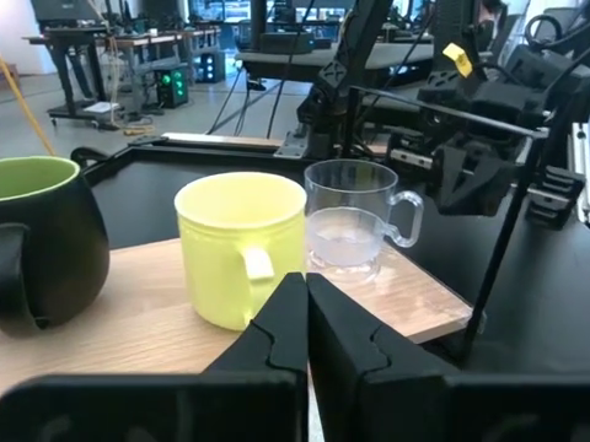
- From the camera's view, the cup is on which side of the yellow mug: right or left?
- Left
- If a tracker's offset is estimated x minus true x (rightward positive), and it put the estimate on the yellow mug when the truth was the cup, is the offset positive or negative?
- Positive
